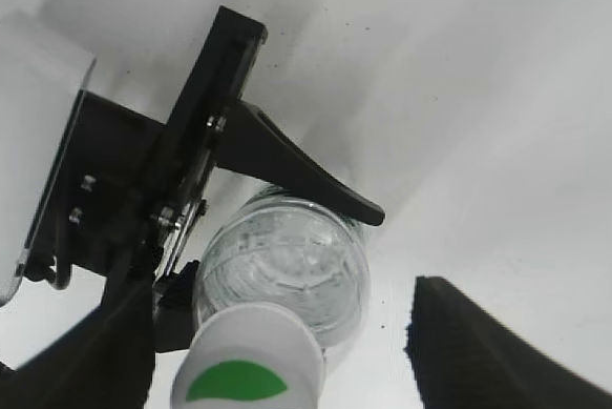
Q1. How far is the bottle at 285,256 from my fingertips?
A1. 54 millimeters.

